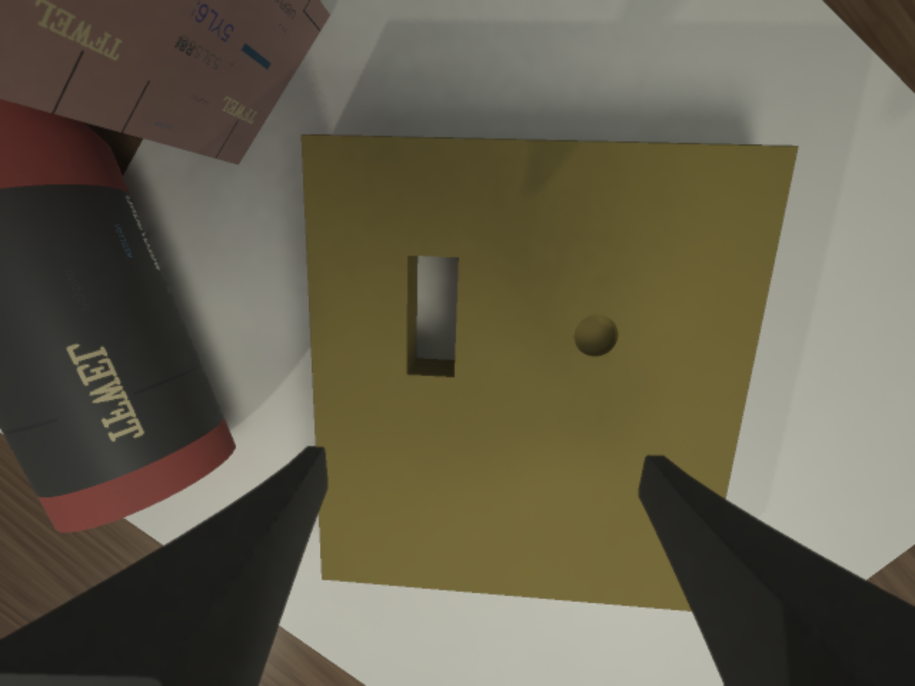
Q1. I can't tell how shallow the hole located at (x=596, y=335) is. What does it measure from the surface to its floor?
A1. About 0.6 centimeters

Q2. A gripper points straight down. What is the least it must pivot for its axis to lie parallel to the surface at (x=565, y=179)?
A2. About 90°

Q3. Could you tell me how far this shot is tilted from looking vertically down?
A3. About 14°

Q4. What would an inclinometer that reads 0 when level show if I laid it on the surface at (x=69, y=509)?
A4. About 4°

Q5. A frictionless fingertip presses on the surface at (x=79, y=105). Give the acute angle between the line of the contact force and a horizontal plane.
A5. About 0°

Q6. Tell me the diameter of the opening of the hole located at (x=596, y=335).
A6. About 1.7 centimeters

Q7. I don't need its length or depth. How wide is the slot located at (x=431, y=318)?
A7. About 2.0 centimeters

